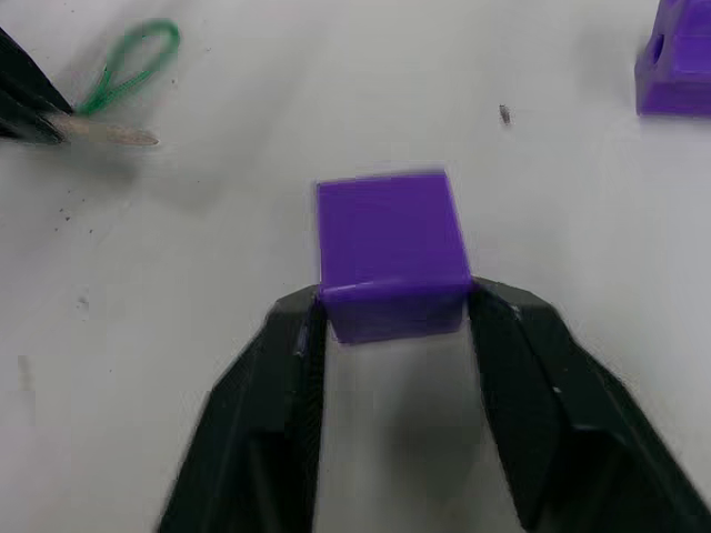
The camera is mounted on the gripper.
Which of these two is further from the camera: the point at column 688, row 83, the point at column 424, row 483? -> the point at column 688, row 83
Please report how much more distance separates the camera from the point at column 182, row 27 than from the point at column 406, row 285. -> approx. 3.4 in
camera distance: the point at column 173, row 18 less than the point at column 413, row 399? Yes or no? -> no
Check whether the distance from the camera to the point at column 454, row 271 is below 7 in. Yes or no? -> yes
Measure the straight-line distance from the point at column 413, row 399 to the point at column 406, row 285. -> approx. 1.1 in
